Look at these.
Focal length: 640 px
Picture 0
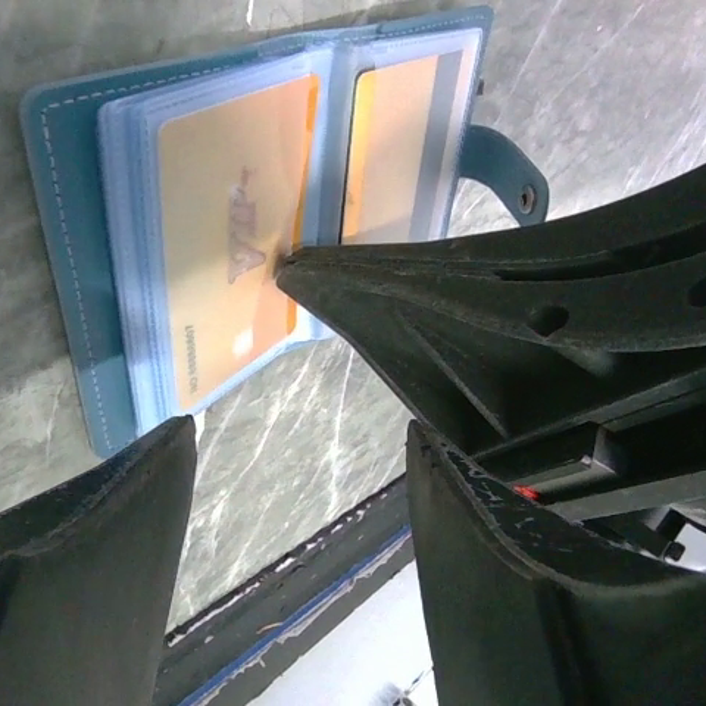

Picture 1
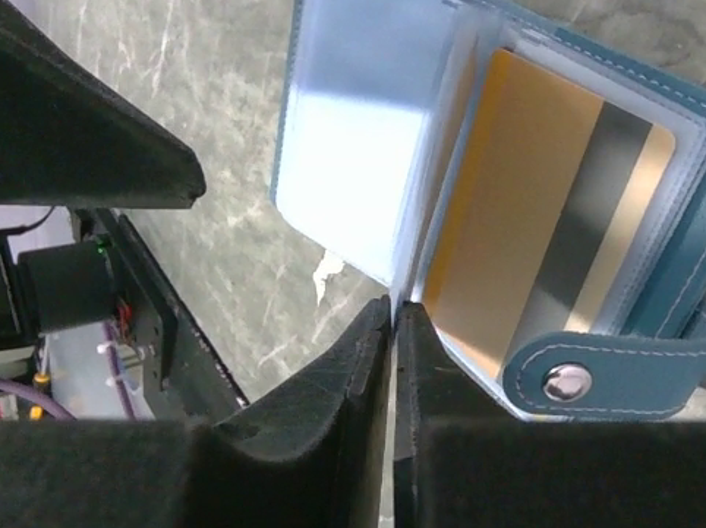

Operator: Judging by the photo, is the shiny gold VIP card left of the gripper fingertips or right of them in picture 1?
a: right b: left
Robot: a
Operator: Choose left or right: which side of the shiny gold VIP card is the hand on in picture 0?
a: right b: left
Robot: a
